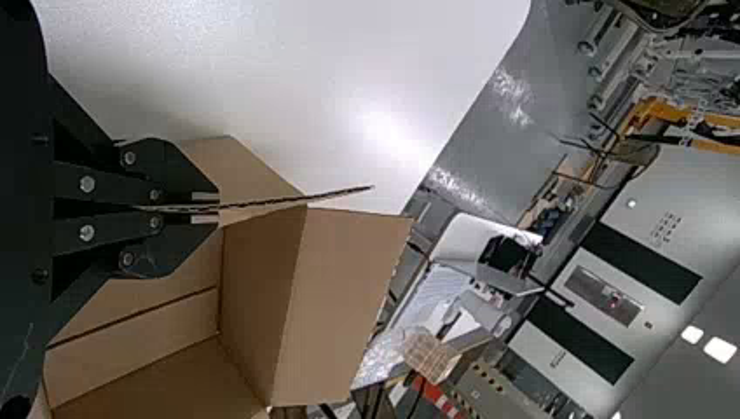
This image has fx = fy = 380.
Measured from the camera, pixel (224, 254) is 36 cm away.
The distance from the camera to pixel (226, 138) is 31 cm.
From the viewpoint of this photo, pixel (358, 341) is 32 cm away.
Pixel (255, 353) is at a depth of 33 cm.
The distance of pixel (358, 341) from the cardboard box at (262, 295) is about 9 cm.
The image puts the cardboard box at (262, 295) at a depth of 31 cm.
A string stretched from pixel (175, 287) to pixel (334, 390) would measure 17 cm.
